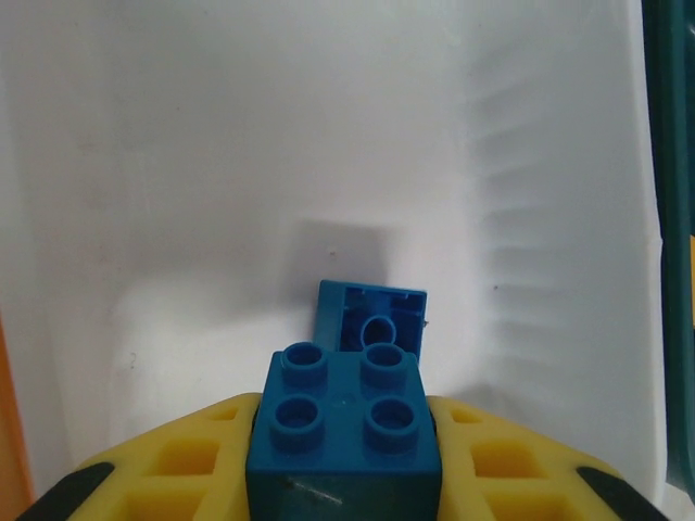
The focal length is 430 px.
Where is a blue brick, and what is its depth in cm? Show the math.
Location: (343, 449)
Opposite edges: (253, 431), (434, 431)
Size in pixels = 434 − 253 = 181 px
True size ≈ 3.1 cm
Depth = focal length × true size ÷ size in pixels = 430 × 3.1 ÷ 181 = 7.4 cm
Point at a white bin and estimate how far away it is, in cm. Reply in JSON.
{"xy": [211, 156], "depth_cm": 13.6}
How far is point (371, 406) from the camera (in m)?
0.071
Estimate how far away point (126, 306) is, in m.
0.124
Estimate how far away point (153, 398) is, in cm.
12.9
